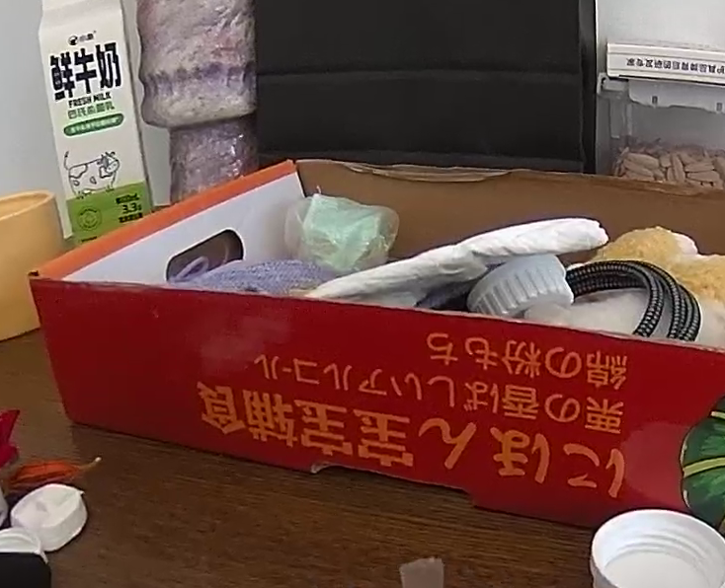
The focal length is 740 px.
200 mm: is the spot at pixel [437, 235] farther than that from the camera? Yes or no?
yes

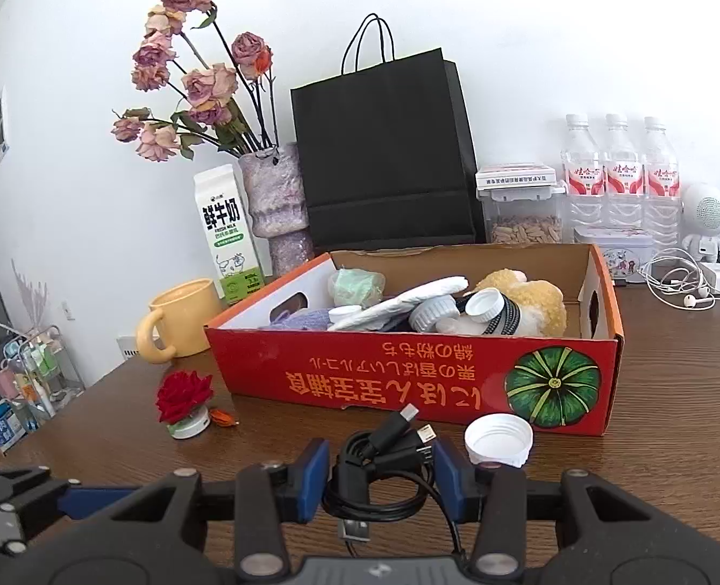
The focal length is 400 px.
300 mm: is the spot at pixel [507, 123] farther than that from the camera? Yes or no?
yes

